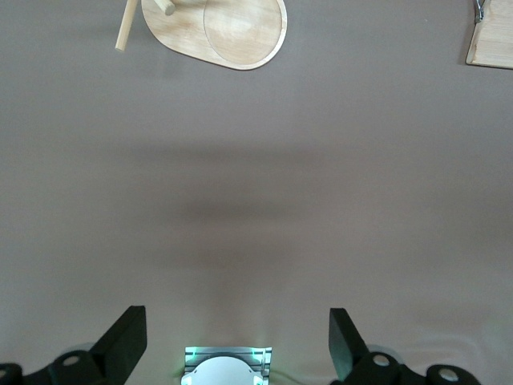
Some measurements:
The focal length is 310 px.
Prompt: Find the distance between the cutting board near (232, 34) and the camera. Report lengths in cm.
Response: ~47.7 centimeters

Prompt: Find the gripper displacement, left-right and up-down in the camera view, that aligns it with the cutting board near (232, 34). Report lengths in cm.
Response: left 3.1 centimeters; up 28.3 centimeters

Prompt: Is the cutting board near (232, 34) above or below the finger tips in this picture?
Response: above

